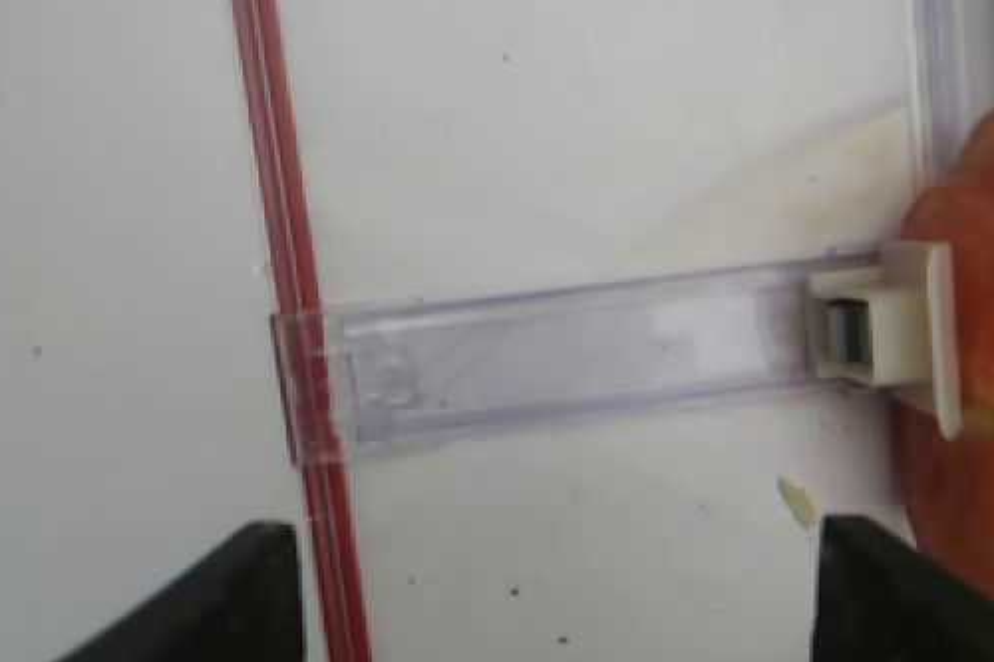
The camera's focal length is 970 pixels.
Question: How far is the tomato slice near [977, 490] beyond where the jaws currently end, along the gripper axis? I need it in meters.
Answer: 0.080 m or so.

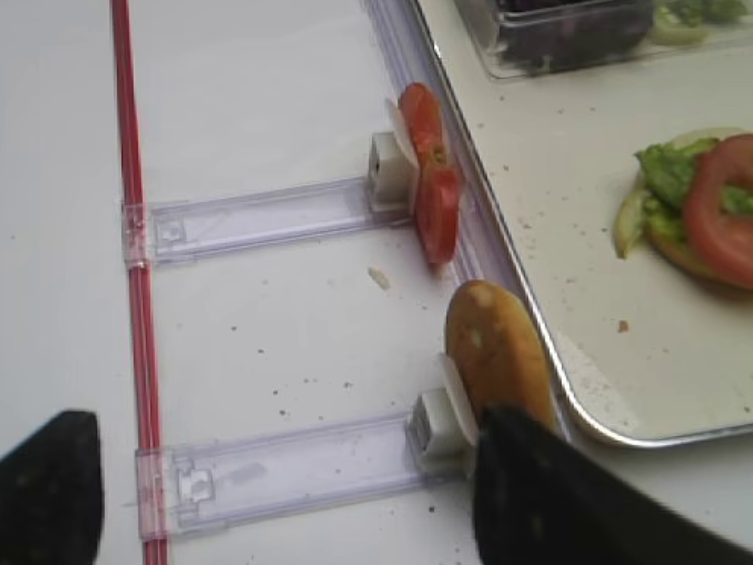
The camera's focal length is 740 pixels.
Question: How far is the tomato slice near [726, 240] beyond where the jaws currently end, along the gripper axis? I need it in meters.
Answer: 0.229 m or so.

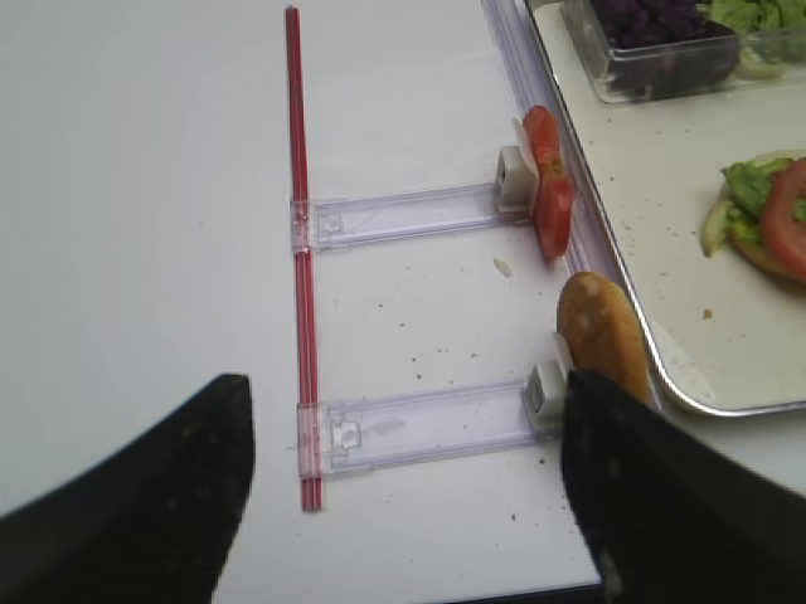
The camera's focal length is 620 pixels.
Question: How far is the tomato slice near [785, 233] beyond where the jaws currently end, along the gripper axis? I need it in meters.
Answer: 0.226 m or so.

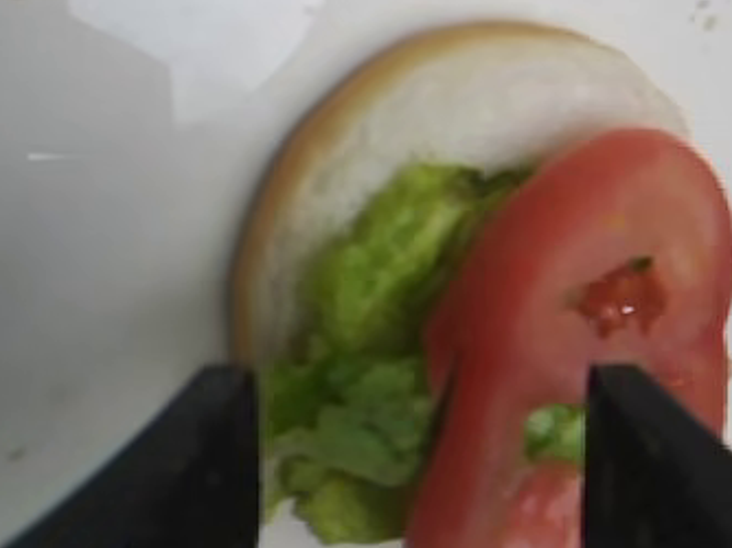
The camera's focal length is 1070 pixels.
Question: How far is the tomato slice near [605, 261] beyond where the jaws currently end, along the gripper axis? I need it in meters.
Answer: 0.046 m or so.

